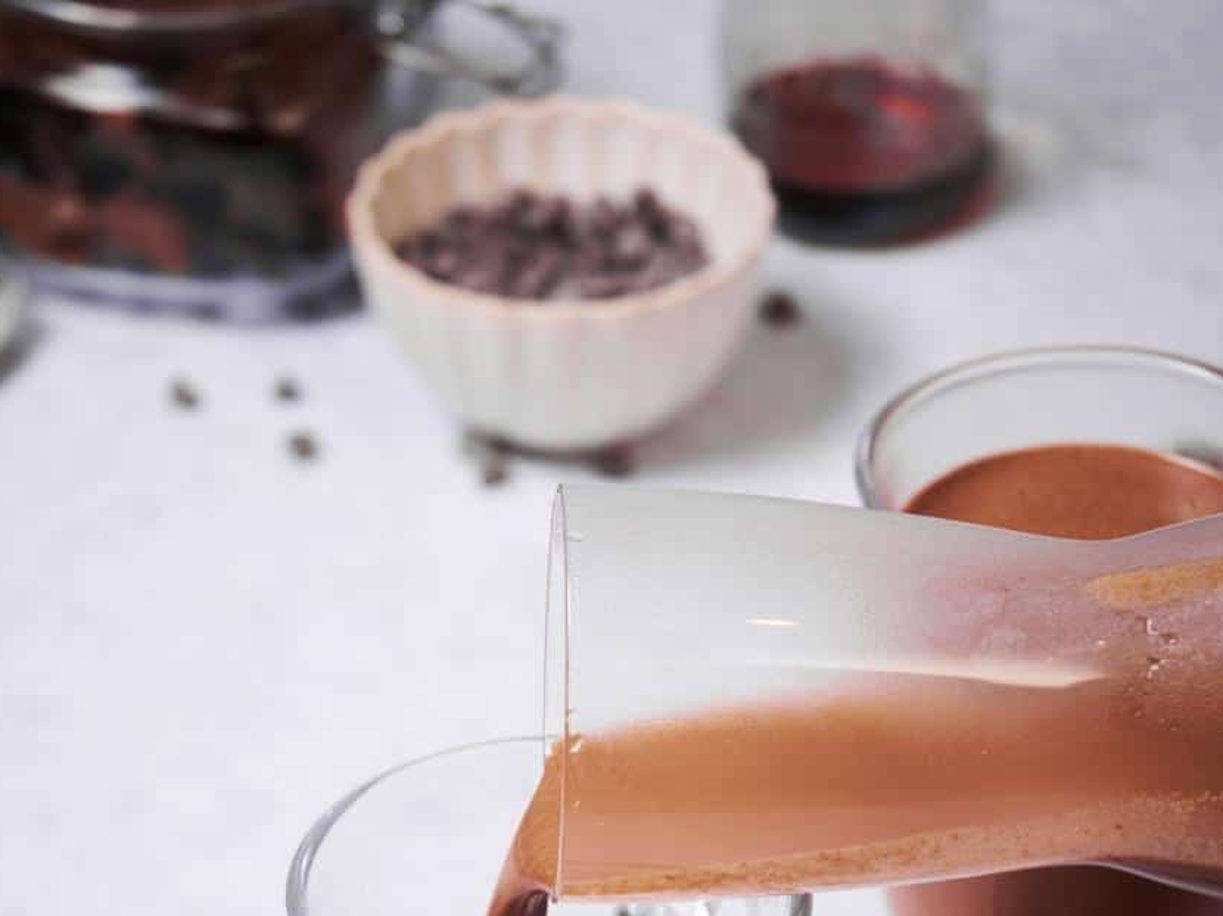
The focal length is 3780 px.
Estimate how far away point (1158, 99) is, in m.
0.935
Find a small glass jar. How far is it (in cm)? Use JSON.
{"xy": [856, 41], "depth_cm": 86.3}
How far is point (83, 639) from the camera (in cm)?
78.9
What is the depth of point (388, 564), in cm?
80.2
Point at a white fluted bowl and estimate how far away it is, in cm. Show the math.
Position in the image: (563, 340)
Edges: (351, 248), (753, 287)
Size in the image = sqrt((753 - 351)^2 + (287 - 248)^2) = 404 px
Actual size: about 8.6 cm
Distance from the camera = focal length * actual size / size in the image = 3780 * 8.6 / 404 = 80.5 cm
